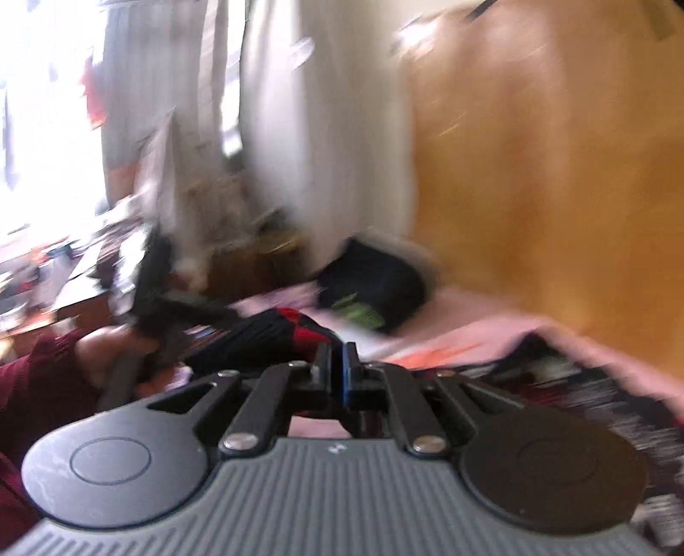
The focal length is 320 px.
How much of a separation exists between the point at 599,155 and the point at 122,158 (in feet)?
6.901

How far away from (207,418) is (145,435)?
0.016 metres

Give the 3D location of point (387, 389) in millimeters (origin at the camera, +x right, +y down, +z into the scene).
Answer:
(12, 28, 89)

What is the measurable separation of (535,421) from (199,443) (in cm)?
7.4

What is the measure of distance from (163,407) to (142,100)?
205.7 centimetres

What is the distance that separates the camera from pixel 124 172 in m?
1.432

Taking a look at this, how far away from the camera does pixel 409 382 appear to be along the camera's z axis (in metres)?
0.089

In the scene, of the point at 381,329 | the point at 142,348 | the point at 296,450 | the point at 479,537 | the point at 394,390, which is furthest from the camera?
the point at 381,329

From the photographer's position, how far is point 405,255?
57.1 centimetres

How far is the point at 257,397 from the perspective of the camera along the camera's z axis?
7.7 centimetres

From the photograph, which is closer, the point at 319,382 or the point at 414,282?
the point at 319,382

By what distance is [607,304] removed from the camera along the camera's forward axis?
388 mm

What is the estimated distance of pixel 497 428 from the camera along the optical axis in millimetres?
60

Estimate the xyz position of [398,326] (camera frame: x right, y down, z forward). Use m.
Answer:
(0.092, 0.062, 0.567)

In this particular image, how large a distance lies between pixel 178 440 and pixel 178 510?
0.064 ft

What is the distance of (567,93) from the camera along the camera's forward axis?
330 mm

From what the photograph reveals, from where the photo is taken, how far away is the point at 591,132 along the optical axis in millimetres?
325

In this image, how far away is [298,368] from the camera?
0.102 meters

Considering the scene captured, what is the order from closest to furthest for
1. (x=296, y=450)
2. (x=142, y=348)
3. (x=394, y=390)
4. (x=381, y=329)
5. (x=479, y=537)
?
(x=479, y=537) → (x=296, y=450) → (x=394, y=390) → (x=142, y=348) → (x=381, y=329)

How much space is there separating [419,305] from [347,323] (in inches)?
5.43

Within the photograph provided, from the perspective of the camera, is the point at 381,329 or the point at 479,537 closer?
the point at 479,537

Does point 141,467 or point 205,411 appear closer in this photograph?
point 141,467

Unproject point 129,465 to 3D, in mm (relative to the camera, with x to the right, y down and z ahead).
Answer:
(-42, 33, 44)
